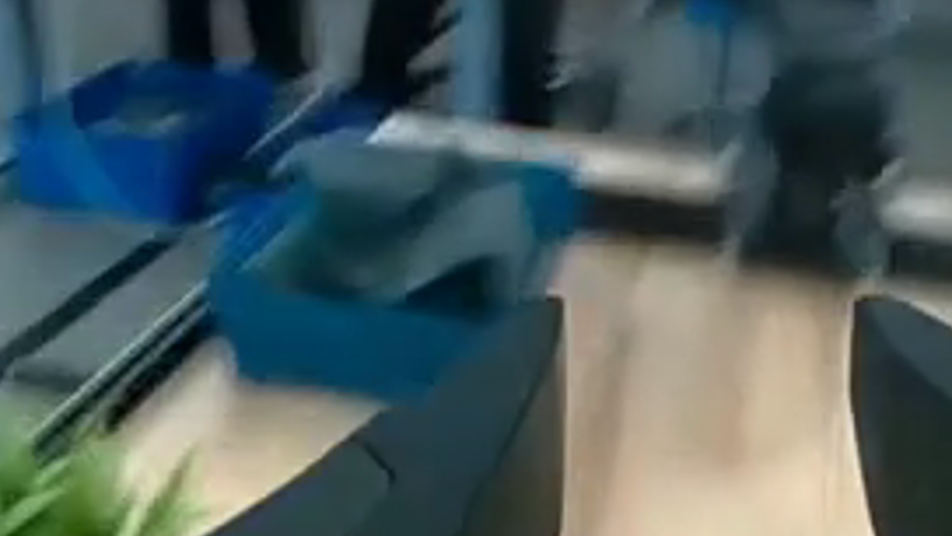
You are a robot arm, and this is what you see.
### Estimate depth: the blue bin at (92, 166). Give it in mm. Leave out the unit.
2653

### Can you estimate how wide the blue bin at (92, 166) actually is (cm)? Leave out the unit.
54.6

